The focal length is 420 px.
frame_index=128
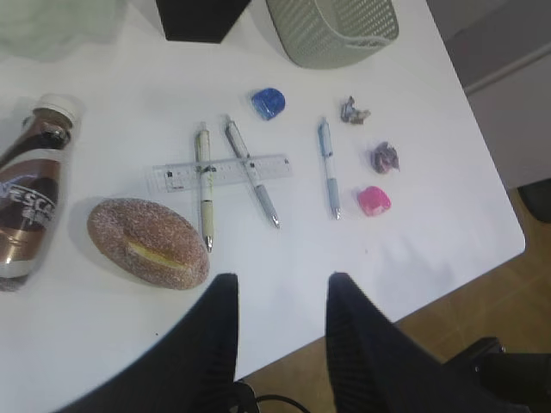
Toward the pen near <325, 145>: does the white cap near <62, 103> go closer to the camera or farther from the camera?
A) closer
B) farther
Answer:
B
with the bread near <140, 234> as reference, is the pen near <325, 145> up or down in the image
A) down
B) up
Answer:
B
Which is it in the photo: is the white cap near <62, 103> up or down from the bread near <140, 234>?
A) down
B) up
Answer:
B
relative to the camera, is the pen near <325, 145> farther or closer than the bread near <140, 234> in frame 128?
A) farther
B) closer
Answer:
A
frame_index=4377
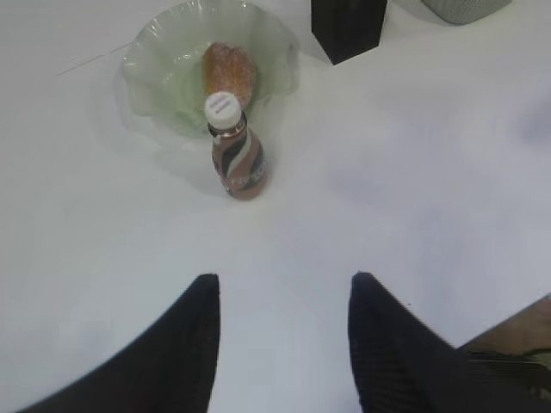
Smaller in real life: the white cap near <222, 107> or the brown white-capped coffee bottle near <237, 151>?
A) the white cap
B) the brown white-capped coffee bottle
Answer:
A
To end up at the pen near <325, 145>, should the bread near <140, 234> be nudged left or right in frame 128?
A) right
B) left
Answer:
A
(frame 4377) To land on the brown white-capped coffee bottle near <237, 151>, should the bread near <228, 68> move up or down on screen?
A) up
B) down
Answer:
B
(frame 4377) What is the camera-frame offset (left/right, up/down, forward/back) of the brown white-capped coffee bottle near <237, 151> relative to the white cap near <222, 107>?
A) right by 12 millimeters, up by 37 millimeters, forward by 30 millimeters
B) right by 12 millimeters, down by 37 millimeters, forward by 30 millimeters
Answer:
B
